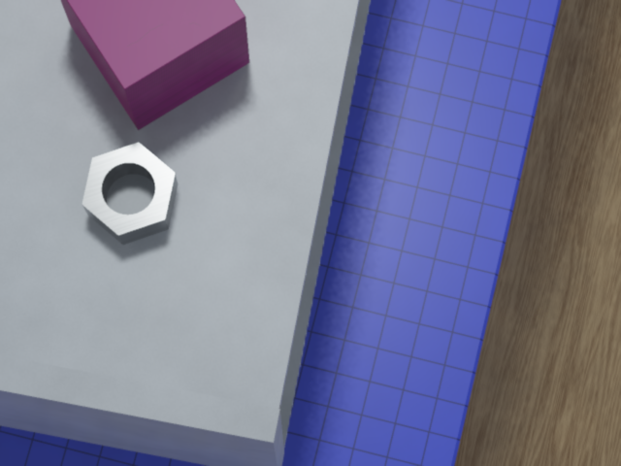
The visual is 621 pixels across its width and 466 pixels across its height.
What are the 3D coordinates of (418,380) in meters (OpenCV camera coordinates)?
(0.063, 0.086, 0.953)

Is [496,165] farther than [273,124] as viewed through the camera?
Yes

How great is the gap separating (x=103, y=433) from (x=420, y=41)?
0.318 metres

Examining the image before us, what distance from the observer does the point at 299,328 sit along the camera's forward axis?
944 mm

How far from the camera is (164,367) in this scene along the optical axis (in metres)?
0.741

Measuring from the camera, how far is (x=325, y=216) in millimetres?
959

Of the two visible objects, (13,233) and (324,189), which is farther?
(324,189)

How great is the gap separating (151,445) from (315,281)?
0.474 feet

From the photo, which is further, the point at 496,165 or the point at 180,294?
the point at 496,165

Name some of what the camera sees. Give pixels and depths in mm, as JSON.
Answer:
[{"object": "nut", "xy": [117, 169], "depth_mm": 748}]

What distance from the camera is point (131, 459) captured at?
942 millimetres

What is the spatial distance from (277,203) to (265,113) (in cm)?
4.4

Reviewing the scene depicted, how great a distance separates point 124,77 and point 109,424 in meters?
0.190

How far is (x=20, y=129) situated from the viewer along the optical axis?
2.514ft

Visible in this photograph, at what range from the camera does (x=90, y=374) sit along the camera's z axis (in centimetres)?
74.0

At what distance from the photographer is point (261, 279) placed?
75.1cm

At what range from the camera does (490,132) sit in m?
0.988

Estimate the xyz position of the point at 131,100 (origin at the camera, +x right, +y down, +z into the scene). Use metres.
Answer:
(-0.080, -0.059, 0.724)
